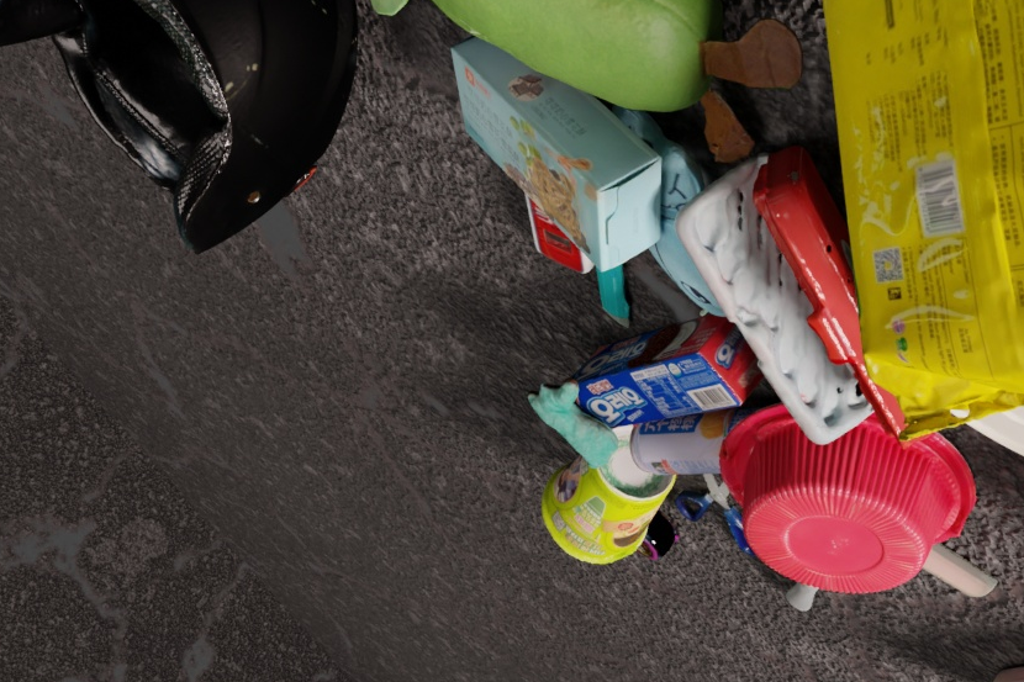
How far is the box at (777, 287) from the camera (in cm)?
71.5
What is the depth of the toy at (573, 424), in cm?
96.6
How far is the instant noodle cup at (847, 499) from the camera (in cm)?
83.7
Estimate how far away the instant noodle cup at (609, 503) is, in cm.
107.3
